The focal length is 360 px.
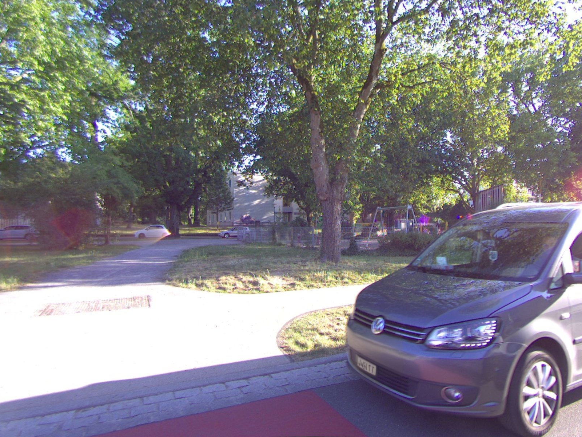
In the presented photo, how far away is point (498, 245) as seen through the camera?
468 cm

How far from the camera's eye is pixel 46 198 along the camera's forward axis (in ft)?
51.9

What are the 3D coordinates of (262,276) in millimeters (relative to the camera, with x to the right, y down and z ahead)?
(-666, 1332, 8561)

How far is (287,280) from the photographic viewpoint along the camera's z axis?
852 centimetres

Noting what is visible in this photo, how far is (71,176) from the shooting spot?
16893 mm

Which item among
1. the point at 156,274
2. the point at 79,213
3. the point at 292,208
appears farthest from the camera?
the point at 292,208

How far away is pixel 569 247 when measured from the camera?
3.55 metres

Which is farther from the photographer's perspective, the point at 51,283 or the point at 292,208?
the point at 292,208

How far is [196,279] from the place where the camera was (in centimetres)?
833

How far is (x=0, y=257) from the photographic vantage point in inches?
497

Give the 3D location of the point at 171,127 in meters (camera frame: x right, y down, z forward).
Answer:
(-3.37, -2.47, 10.40)

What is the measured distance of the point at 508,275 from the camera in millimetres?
3052

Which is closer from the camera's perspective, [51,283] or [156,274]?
[51,283]

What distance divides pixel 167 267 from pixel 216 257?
2336 mm

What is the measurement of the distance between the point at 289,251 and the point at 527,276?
436 inches

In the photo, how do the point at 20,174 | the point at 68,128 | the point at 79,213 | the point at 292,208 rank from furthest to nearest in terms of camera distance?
the point at 292,208
the point at 68,128
the point at 20,174
the point at 79,213

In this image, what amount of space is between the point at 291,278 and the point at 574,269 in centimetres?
615

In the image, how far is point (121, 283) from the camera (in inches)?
313

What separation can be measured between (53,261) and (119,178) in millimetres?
10259

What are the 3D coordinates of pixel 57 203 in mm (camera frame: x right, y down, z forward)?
(-9690, -603, 15637)

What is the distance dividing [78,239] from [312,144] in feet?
42.1

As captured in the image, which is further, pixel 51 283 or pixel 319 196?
pixel 319 196

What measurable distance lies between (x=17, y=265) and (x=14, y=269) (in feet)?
2.40
